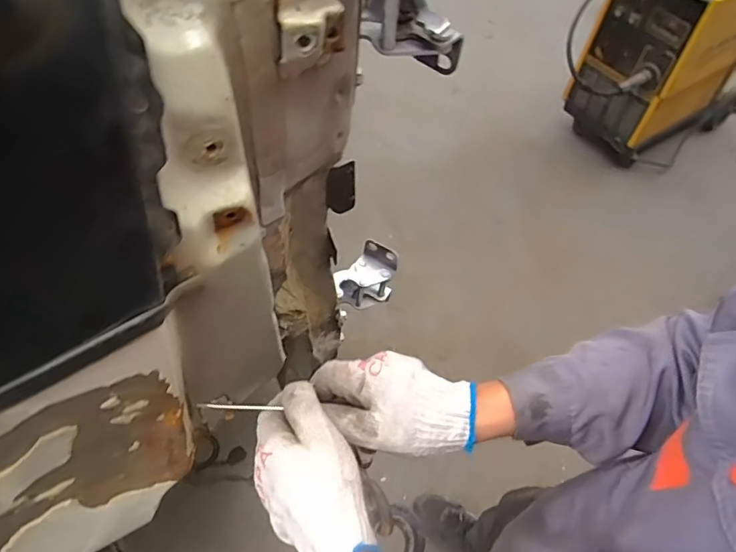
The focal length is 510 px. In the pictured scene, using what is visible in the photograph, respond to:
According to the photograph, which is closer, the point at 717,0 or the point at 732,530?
the point at 732,530

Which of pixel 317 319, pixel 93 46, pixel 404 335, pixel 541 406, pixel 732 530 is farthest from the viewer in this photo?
pixel 404 335

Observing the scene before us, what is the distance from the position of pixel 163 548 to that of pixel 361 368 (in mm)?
1089

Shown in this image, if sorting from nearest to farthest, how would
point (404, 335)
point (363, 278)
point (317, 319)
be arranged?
point (317, 319)
point (363, 278)
point (404, 335)

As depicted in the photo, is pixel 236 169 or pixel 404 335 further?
pixel 404 335

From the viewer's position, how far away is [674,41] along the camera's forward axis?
193.0cm

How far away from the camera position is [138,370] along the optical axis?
0.327 metres

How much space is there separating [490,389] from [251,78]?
0.293m

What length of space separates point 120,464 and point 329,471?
19.1cm

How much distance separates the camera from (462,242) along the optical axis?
6.284 feet

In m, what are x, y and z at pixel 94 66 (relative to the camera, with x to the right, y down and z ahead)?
(-0.122, -0.094, 0.227)

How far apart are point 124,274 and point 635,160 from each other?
7.967 feet

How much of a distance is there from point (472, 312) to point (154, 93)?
164.9 centimetres

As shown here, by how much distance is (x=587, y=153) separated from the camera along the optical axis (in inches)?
86.94

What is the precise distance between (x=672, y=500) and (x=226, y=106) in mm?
340

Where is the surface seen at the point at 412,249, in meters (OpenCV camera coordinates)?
(0.163, -0.095, 1.837)

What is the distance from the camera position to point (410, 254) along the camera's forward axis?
182.8cm

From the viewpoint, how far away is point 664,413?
0.405m

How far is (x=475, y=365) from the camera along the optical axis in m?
1.715

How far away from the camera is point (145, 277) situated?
0.284 meters

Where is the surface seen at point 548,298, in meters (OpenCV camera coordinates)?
(0.683, 0.085, 1.917)

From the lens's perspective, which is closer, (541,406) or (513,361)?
(541,406)

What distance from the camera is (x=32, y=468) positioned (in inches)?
14.06
